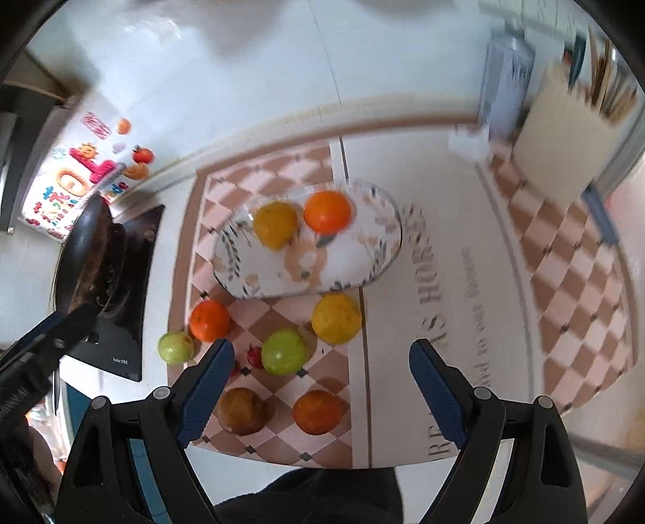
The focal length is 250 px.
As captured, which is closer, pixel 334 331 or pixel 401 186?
pixel 334 331

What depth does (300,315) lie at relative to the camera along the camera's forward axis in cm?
32.7

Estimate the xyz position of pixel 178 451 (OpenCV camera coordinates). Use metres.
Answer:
(-0.036, 0.045, 0.043)

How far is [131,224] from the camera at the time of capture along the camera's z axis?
51.5 centimetres

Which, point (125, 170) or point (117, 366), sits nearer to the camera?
point (117, 366)

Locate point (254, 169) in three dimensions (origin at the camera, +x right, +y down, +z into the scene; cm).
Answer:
(-12.8, -20.3, 44.1)

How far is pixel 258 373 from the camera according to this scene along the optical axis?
31.5cm

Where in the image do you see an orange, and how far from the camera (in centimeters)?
(327, 212), 30.4 centimeters

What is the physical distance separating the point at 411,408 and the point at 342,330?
13.3 centimetres

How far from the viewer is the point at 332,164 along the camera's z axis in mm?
395

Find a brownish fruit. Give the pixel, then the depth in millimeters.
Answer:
(241,411), 253 millimeters

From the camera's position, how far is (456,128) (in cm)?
36.0

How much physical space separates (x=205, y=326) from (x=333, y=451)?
0.778 ft

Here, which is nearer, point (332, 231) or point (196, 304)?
point (332, 231)

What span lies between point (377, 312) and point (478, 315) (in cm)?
13.5

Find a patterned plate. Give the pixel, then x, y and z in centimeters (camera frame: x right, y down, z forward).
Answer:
(363, 266), at (5.4, -0.9, 31.4)

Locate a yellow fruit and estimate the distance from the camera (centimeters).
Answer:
(336,317), 26.6 centimeters

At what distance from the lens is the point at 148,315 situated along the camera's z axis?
402mm

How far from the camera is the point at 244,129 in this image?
0.420 metres

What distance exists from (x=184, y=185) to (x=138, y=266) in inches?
8.47

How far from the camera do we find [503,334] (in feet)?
0.816
